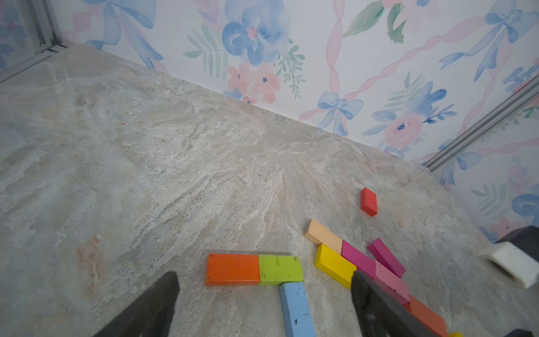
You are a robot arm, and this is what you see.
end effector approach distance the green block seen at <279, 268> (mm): 93
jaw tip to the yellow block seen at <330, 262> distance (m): 0.201
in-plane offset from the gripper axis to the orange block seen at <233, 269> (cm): left 3.6; down 9.8
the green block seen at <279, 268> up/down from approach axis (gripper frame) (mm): down 115
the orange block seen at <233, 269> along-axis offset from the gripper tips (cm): 7.9
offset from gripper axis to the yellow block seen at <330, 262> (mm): right 90; down 137
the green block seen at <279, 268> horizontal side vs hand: right
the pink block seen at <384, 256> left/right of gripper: right
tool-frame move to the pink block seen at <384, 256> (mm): right 196; down 170; forward 155
